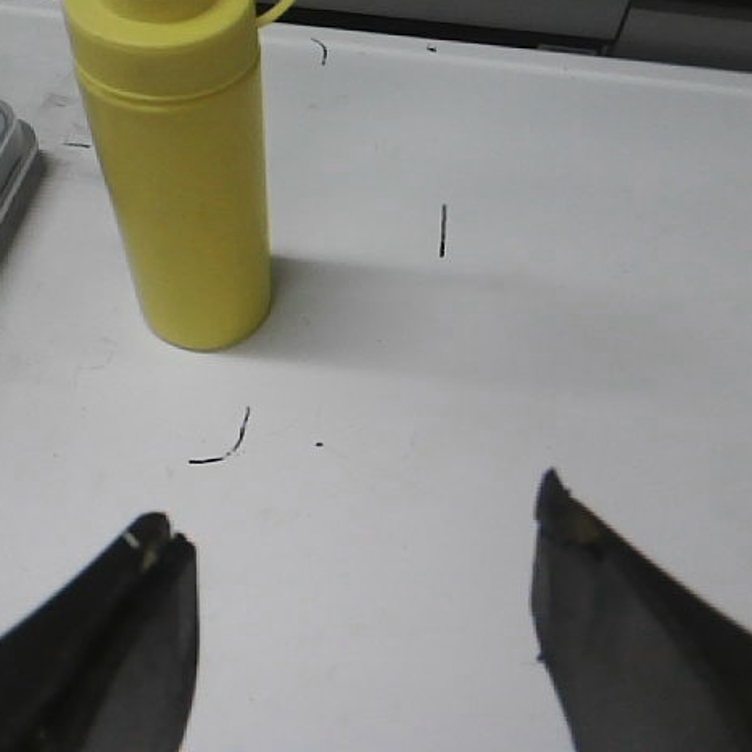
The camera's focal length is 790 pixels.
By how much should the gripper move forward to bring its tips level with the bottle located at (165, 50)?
16.3 cm
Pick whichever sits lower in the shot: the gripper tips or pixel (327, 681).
Pixel (327, 681)
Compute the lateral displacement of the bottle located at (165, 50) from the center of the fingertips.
Left: 5.9 cm
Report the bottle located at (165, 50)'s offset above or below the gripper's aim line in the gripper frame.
Up: 7.0 cm
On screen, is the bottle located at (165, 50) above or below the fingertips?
Above
